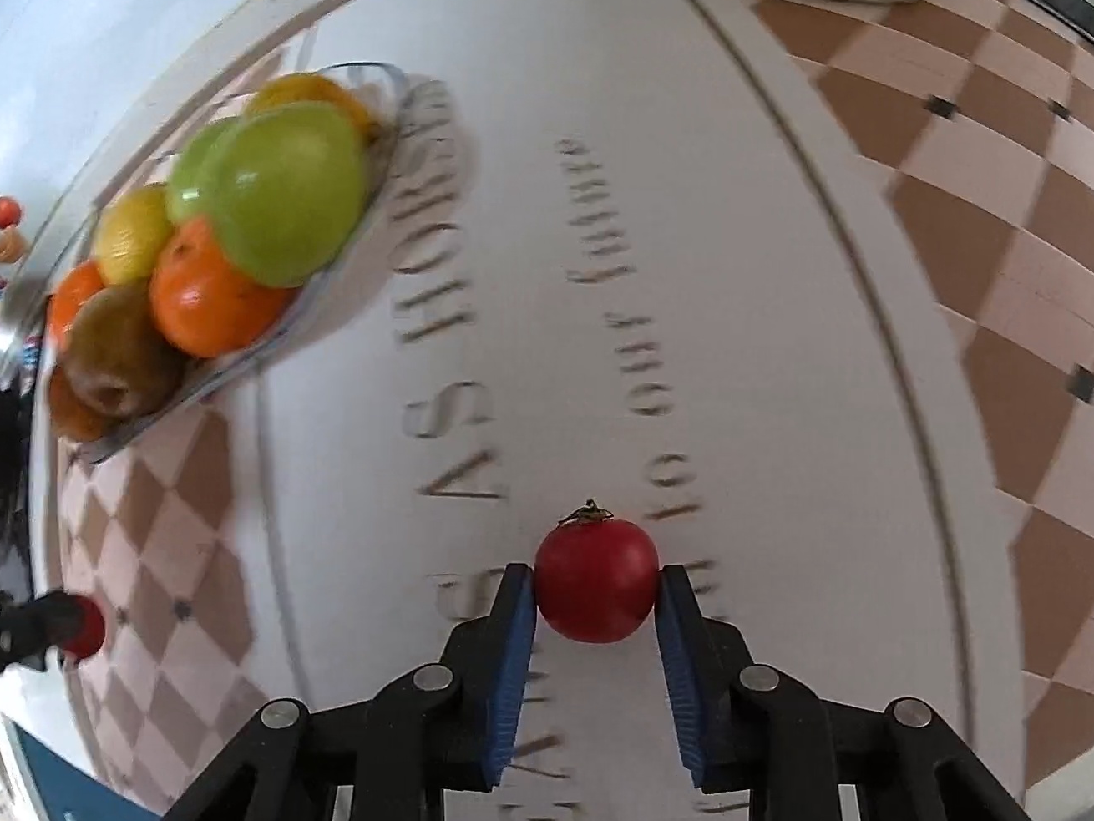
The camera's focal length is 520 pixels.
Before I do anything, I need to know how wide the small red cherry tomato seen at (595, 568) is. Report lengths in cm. I'd estimate 3.0 cm.
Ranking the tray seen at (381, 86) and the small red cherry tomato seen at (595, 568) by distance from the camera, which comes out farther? The tray is deeper.
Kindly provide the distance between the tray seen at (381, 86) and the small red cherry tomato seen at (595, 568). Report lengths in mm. I'd say 203 mm.
